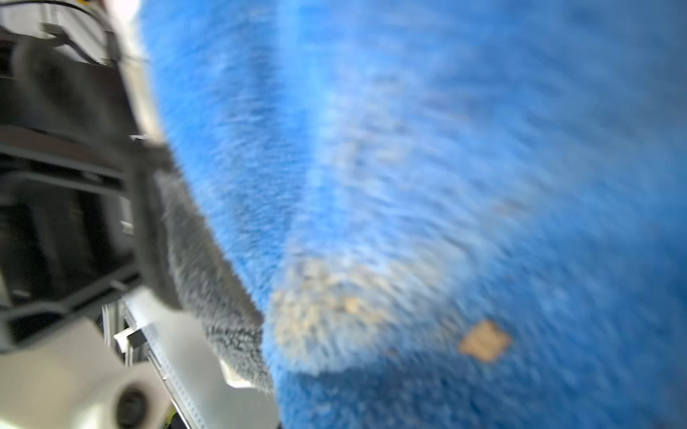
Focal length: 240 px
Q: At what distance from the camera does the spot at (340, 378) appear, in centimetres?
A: 5.6
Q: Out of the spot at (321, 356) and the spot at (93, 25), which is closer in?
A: spot at (321, 356)
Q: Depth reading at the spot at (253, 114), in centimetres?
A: 5.0
